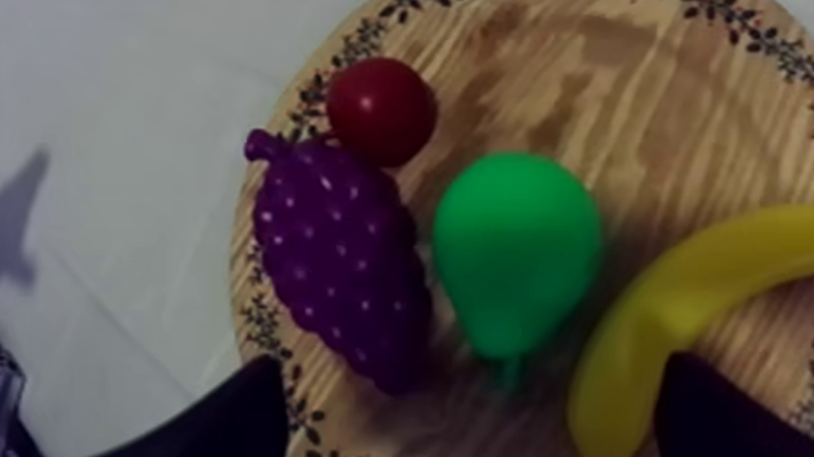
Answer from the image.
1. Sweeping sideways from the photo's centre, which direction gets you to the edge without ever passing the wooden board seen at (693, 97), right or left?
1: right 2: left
2
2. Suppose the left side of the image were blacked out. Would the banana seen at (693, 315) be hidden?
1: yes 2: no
2
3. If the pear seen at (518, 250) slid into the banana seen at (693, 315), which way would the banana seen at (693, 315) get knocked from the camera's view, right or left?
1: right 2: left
1
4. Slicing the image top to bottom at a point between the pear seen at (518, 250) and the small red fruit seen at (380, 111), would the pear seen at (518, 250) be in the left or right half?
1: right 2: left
1
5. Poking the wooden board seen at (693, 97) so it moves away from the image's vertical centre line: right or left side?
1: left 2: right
1
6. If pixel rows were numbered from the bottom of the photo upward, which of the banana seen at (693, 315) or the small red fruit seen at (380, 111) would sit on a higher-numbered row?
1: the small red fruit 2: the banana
1
